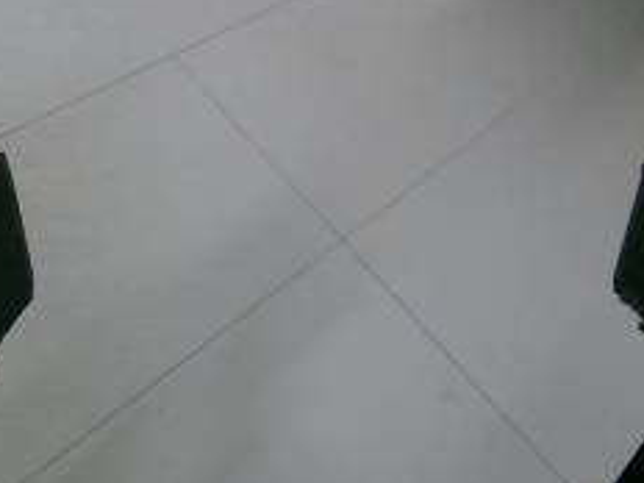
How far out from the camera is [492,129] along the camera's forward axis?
0.240 m

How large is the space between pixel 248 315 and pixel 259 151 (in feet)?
0.196

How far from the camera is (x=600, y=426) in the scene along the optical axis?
19.4 centimetres

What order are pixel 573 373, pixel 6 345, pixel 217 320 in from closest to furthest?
1. pixel 6 345
2. pixel 217 320
3. pixel 573 373

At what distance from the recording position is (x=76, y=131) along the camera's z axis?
0.631ft

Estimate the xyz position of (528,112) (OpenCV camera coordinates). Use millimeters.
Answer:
(83, -52, 249)

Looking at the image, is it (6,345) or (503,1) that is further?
(503,1)

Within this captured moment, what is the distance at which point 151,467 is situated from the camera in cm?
15.4

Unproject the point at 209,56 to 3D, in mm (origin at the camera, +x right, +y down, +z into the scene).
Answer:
(-42, -69, 220)

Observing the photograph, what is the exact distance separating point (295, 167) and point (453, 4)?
12.0 cm

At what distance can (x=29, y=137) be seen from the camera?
0.187 meters

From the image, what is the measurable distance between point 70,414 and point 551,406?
142mm

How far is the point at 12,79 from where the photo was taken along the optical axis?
0.194m

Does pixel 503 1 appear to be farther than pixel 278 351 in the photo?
Yes

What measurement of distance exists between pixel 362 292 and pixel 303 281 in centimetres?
1.9

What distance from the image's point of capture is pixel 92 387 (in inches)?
6.24

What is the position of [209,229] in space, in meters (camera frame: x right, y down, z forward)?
(-0.036, -0.004, 0.189)

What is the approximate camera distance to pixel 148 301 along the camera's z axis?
17.3 centimetres

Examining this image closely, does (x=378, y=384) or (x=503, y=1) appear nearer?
(x=378, y=384)

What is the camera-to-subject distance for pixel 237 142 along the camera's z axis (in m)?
0.206

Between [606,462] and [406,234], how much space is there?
9.2cm

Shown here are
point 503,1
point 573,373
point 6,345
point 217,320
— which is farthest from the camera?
point 503,1

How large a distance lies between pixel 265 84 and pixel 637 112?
0.162 m
